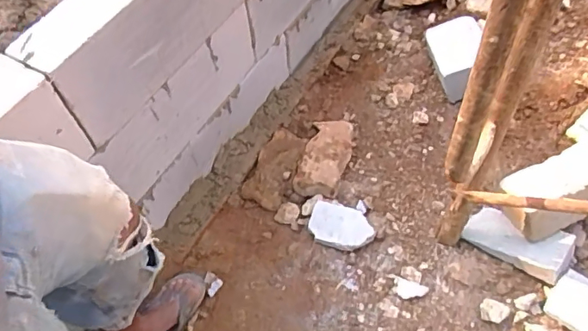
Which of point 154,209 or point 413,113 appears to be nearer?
point 154,209

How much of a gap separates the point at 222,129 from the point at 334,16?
2.094 feet

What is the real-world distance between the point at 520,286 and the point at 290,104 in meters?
0.794

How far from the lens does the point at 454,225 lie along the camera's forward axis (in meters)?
1.080

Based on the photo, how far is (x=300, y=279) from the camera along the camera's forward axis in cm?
117.4

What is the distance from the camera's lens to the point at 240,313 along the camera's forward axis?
3.852 feet

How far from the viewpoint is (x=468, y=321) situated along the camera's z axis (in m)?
1.039

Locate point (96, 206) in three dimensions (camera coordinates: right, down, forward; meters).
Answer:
(-0.246, 0.051, 0.635)

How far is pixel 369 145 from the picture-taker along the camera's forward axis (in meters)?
1.409

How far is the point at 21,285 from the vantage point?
0.516m

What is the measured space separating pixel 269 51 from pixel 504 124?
0.748 m

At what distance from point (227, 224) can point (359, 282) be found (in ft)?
1.296

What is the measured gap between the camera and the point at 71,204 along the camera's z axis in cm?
58.9

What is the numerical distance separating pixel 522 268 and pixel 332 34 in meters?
0.953

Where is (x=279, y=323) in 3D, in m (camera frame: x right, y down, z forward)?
(-0.031, 0.348, 1.126)

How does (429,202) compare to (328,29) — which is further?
(328,29)

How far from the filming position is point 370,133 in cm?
144.0

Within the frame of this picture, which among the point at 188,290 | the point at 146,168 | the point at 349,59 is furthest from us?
the point at 349,59

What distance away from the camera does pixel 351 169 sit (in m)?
1.358

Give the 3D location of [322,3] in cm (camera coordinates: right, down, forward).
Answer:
(9.0, -50.5, 159.7)

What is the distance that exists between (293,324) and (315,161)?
0.404 meters

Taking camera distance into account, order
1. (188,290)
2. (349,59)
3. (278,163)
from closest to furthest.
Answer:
1. (188,290)
2. (278,163)
3. (349,59)

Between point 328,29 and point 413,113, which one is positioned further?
point 328,29
